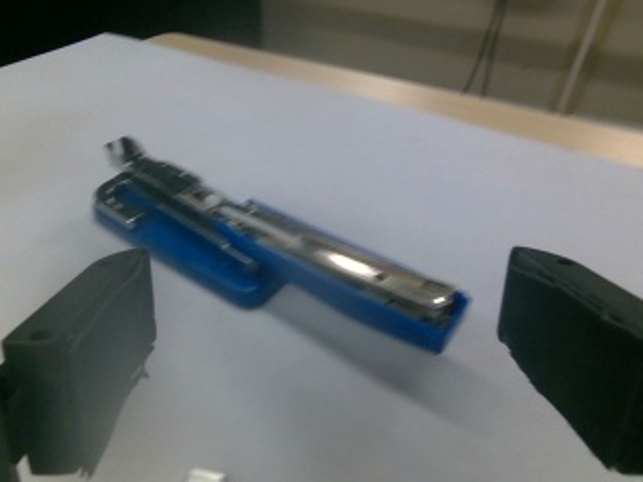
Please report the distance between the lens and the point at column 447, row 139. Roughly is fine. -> I'd estimate 324 millimeters.
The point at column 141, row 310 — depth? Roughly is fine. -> Estimated at 83 millimeters.
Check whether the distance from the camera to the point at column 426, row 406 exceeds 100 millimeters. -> Yes
